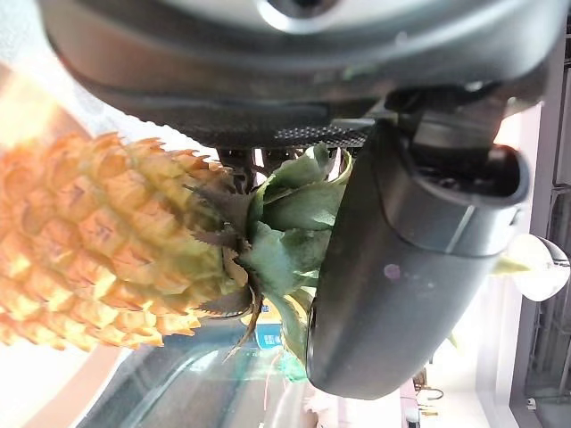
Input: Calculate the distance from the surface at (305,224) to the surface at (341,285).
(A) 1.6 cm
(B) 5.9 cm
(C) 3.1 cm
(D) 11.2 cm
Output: (C) 3.1 cm
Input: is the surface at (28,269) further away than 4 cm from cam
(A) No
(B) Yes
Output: (B) Yes
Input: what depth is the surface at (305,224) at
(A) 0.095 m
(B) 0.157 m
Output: (A) 0.095 m
